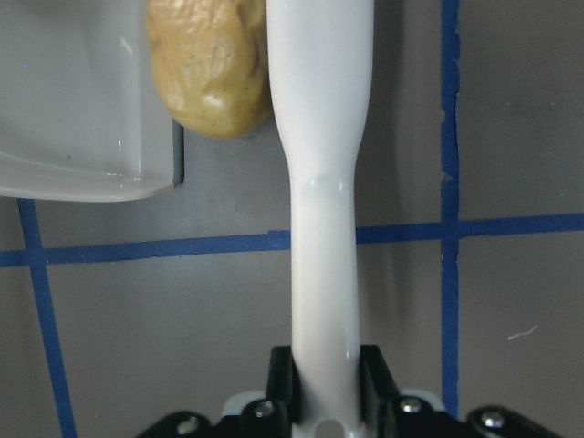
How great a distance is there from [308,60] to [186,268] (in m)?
0.144

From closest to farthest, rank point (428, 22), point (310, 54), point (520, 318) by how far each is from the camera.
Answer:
point (310, 54) < point (428, 22) < point (520, 318)

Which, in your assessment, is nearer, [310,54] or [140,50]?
[310,54]

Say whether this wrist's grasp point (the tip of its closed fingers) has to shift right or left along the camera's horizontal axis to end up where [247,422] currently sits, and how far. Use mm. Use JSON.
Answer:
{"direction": "left", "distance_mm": 24}

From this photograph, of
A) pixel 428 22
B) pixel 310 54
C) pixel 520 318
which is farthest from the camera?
pixel 520 318

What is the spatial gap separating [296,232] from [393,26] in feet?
0.434

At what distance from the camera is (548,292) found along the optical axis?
241mm

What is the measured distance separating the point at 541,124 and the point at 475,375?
5.83 inches

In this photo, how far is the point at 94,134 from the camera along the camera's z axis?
0.750 ft

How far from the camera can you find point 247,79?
17.1 centimetres

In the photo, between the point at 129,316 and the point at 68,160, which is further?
the point at 129,316

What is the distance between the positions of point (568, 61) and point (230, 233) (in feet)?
0.654

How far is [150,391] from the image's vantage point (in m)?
0.259

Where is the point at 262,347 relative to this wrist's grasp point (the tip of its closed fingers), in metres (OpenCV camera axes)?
(-0.031, 0.018, 0.091)

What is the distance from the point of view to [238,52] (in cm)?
16.7

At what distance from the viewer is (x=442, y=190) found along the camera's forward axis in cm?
23.1

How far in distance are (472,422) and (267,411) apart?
0.053m

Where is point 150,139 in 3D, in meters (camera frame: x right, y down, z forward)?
(-0.077, -0.044, 0.229)

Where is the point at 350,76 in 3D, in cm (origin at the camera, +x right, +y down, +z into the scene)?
(2.0, -5.1, 15.0)

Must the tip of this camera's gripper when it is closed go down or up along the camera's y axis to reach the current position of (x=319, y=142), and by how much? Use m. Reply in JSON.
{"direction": "up", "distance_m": 0.085}

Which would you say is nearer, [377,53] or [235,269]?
[377,53]

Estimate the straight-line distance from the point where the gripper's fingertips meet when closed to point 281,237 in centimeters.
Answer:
9.4

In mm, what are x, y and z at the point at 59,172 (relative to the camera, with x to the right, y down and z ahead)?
(-127, -26, 230)

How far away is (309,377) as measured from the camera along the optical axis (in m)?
0.141

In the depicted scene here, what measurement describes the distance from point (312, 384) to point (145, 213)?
0.144m

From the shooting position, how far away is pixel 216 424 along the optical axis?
11.3 cm

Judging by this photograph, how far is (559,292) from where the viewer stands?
0.241 meters
